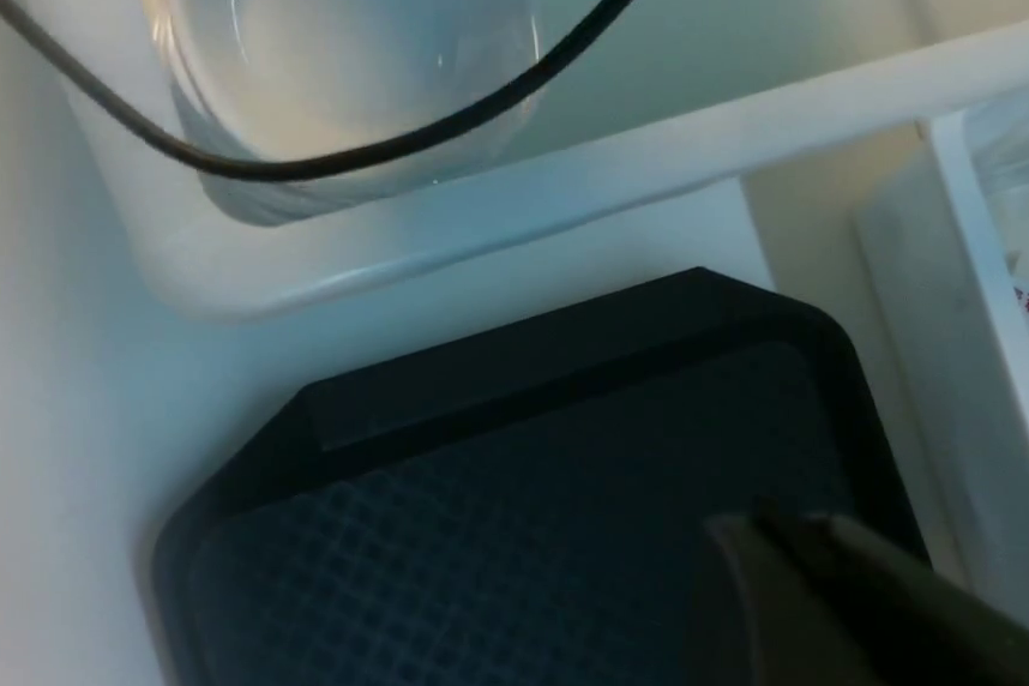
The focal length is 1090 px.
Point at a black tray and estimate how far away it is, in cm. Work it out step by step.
Pixel: (428, 559)
Endpoints: (170, 651), (882, 437)
Apparent size = sqrt((882 - 170)**2 + (651 - 437)**2) = 743 px
Physical size ~ 29.9 cm
Distance = focal length * physical size / apparent size = 1090 * 29.9 / 743 = 43.9 cm
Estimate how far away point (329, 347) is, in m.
0.416
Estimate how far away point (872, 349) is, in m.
0.471
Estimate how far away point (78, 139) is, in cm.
41.0
